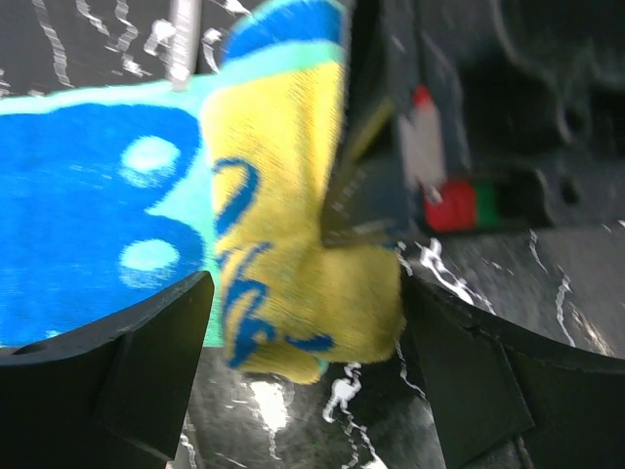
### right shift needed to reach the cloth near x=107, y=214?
No

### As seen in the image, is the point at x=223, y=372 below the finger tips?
Yes.

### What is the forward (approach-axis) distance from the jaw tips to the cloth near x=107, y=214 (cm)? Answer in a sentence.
The approach-axis offset between the TCP and the cloth near x=107, y=214 is 5.1 cm.

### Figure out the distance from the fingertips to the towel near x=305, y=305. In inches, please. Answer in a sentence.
The towel near x=305, y=305 is located 0.9 in from the end effector's fingertips.

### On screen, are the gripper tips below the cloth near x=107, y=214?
Yes.

